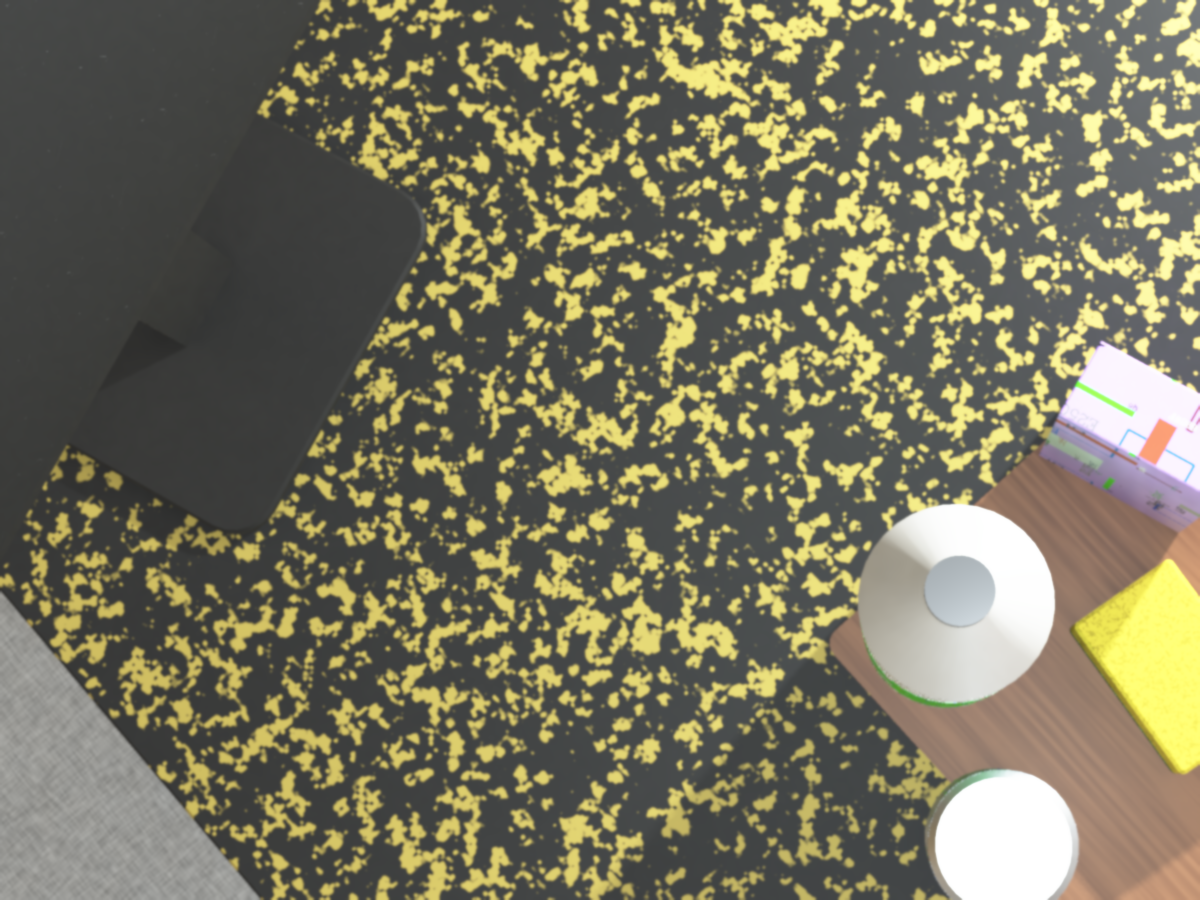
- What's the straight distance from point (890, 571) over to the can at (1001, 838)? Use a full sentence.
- The can at (1001, 838) lies at a distance from point (890, 571) of about 0.6 ft.
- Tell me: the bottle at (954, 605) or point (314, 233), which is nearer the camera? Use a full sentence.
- Depth-wise, of the bottle at (954, 605) and point (314, 233), the nearer is the bottle at (954, 605).
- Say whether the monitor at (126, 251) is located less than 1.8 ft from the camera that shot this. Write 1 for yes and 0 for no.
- 0
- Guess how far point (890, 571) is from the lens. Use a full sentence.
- From the viewpoint of this photo, point (890, 571) is 3.6 ft away.
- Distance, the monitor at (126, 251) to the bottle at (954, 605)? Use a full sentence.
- Going straight from the monitor at (126, 251) to the bottle at (954, 605) covers 1.5 ft.
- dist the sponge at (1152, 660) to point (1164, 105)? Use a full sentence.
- The real-world distance between the sponge at (1152, 660) and point (1164, 105) is approximately 1.0 ft.
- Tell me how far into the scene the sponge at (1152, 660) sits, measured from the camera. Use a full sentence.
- Relative to the camera, the sponge at (1152, 660) sits at a depth of 4.2 ft.
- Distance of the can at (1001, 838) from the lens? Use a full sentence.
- The can at (1001, 838) has a depth from the camera of 4.0 ft.
